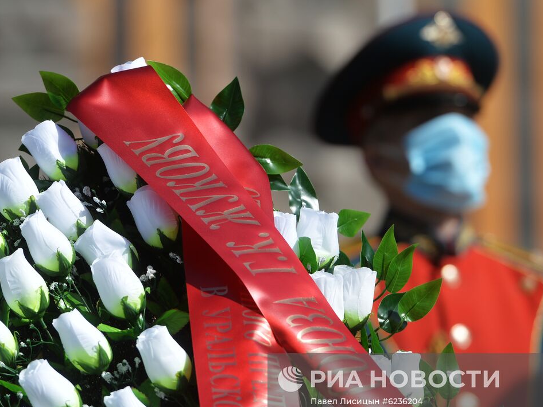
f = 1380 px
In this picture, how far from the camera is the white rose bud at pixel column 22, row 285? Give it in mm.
1176 millimetres.
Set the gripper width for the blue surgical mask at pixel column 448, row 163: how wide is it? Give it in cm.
14.3 centimetres.
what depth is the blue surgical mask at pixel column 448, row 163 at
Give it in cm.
199.1 centimetres.
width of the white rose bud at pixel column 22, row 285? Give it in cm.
3.7 centimetres.
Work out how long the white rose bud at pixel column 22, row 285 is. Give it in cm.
5.8 centimetres.
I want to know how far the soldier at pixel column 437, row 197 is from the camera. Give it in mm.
2038 millimetres.
